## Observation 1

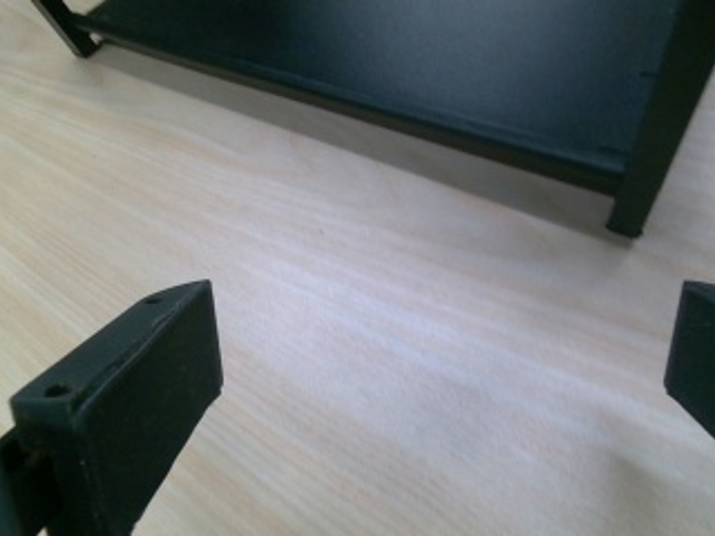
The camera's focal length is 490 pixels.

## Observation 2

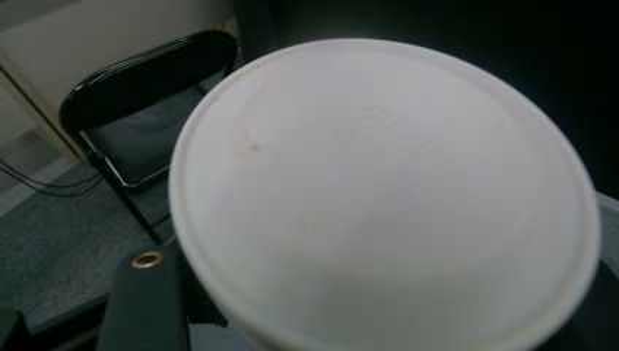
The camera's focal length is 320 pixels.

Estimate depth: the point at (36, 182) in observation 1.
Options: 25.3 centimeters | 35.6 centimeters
25.3 centimeters
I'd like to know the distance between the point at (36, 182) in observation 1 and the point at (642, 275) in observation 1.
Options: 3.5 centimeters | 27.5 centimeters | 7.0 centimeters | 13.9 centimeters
27.5 centimeters
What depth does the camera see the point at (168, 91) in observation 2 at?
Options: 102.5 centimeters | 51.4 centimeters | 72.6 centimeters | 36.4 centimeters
72.6 centimeters
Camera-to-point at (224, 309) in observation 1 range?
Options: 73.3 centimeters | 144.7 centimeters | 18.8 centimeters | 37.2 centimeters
18.8 centimeters
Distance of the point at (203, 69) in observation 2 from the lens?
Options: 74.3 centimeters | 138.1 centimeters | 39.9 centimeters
74.3 centimeters
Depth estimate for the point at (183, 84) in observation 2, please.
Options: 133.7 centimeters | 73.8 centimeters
73.8 centimeters
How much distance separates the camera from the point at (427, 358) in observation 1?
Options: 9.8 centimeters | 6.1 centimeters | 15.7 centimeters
15.7 centimeters
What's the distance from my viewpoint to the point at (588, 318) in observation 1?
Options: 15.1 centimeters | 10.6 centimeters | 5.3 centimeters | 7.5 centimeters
15.1 centimeters
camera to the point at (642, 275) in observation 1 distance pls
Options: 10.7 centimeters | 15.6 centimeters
15.6 centimeters
